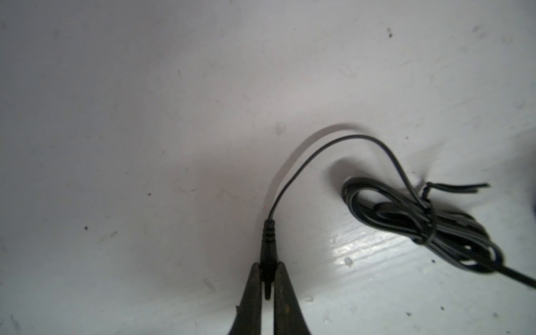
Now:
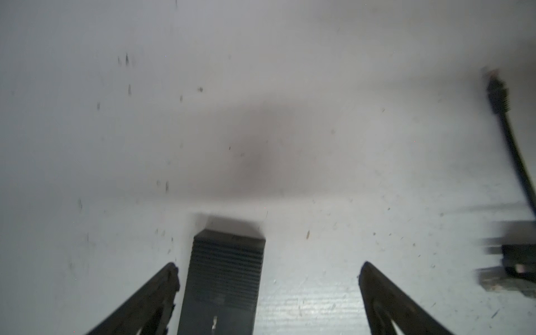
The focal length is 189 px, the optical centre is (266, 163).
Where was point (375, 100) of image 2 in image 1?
[366, 19]
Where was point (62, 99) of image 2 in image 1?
out of view
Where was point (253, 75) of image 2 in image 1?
[73, 60]
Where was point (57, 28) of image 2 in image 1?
out of view
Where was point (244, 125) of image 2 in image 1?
[99, 178]
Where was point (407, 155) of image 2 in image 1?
[464, 136]
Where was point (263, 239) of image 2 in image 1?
out of view
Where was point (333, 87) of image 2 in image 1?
[255, 23]
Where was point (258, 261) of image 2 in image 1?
out of view
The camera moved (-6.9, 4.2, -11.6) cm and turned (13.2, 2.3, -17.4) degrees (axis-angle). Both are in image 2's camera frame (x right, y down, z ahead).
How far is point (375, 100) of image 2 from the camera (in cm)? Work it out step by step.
In image 1: (366, 19)
Lens distortion: small, but non-square pixels can throw off triangulation
Estimated depth ≈ 20.7 cm
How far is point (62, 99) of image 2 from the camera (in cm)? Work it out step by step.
In image 1: out of view, so can't triangulate
Estimated depth ≈ 22.3 cm
